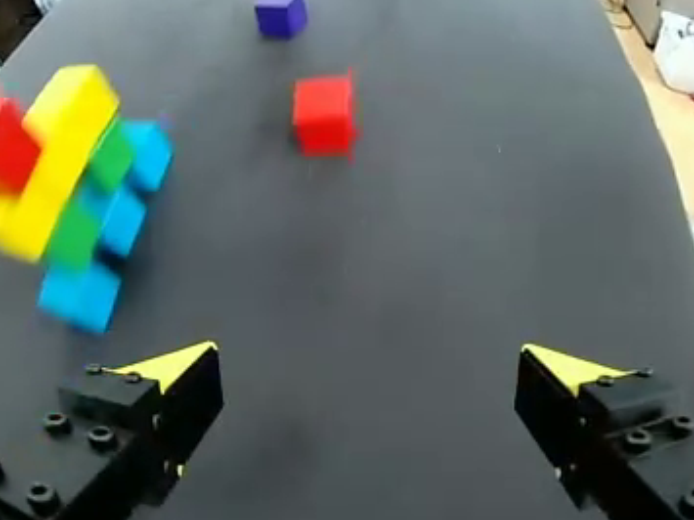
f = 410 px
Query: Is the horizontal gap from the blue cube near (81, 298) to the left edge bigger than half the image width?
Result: no
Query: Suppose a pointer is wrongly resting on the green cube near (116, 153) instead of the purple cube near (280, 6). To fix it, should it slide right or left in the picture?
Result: right
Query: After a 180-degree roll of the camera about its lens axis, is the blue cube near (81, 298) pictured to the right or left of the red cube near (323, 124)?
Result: right
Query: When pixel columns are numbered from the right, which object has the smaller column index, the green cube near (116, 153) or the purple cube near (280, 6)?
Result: the purple cube
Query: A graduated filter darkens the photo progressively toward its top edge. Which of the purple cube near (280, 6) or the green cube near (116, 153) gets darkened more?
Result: the purple cube
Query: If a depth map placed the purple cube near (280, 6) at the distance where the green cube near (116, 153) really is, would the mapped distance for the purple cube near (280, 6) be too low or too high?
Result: too low
